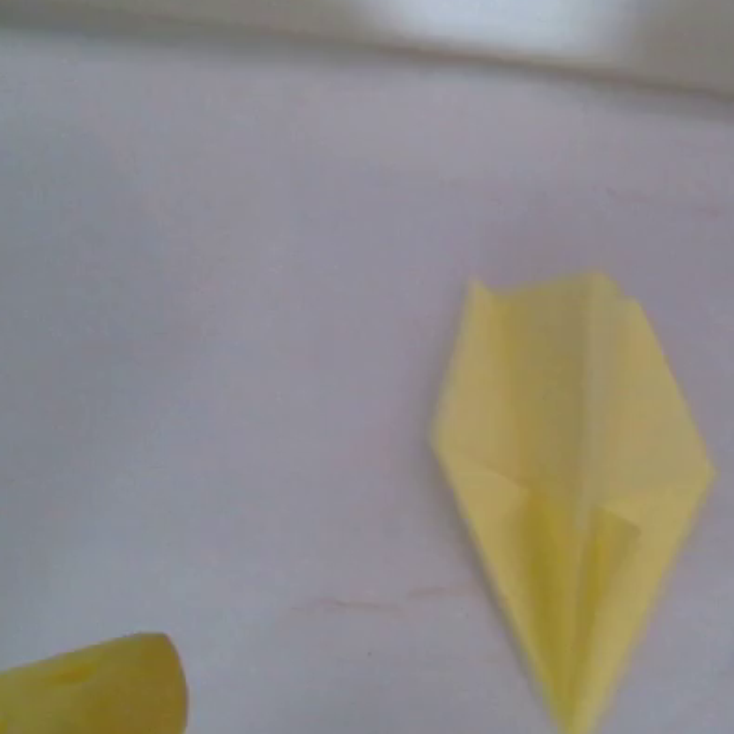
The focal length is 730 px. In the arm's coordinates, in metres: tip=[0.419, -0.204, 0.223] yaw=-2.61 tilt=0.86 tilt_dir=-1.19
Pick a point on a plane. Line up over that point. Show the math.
Plane: at (578, 493)
Spot straight below the gripper: (390, 696)
Error right in the image ≈ 0.078 m
Error up in the image ≈ 0.079 m
Image right, in the arm's axes = (cos(yaw), sin(yaw)) = (cos(-2.61), sin(-2.61)) = (-0.862, -0.507)
Image up, in the arm's axes = (-sin(yaw), cos(yaw)) = (0.507, -0.862)
Move = error right × image right + error up × image up = 0.078 × (-0.862, -0.507) + 0.079 × (0.507, -0.862) = (-0.027, -0.108) m
Target = tip + move = (0.419, -0.204) + (-0.027, -0.108) = (0.392, -0.312) m
Distance to move = √((-0.027)² + (-0.108)²) = 0.111 m
Lined up to begin with (within 0.02 m)? 0.111 ≥ 0.02, so no
